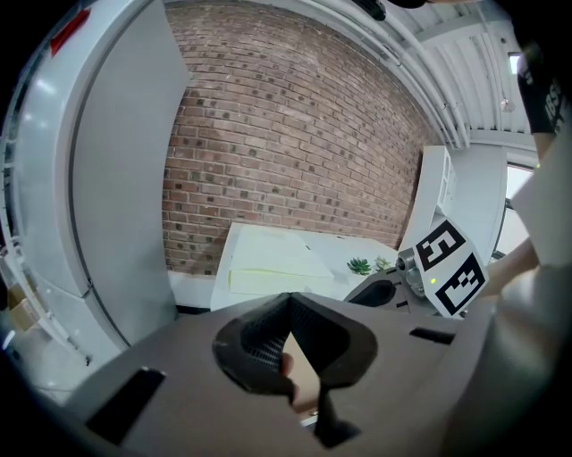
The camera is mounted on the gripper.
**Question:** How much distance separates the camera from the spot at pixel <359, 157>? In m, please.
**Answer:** about 0.888 metres

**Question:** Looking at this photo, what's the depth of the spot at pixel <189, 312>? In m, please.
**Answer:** about 0.800 metres

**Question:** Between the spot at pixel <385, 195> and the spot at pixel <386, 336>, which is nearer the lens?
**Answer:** the spot at pixel <386, 336>

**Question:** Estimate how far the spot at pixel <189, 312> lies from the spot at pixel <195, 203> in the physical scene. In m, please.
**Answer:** about 0.842 metres

